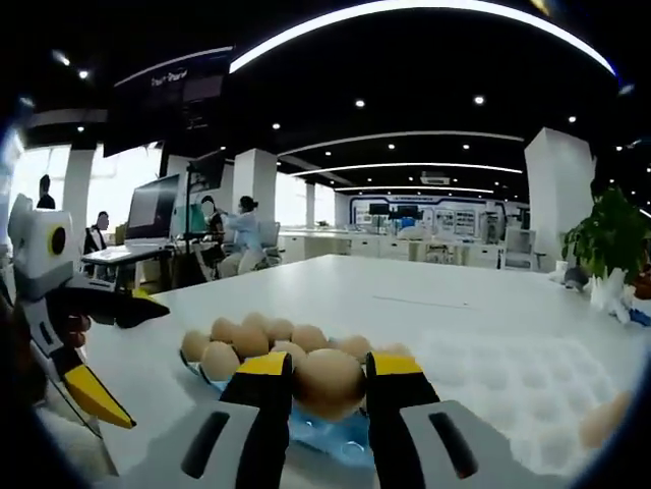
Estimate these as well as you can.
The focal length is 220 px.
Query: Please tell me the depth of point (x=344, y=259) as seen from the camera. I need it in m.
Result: It's roughly 1.2 m from the lens.
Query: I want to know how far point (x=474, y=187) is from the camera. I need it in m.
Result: It's roughly 5.1 m from the lens.
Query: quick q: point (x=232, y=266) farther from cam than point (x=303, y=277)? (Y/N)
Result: Y
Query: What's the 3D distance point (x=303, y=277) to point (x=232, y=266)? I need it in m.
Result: About 1.9 m.
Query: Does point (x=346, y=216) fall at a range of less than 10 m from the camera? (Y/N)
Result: Y
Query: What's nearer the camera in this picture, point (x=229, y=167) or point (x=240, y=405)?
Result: Going with point (x=240, y=405).
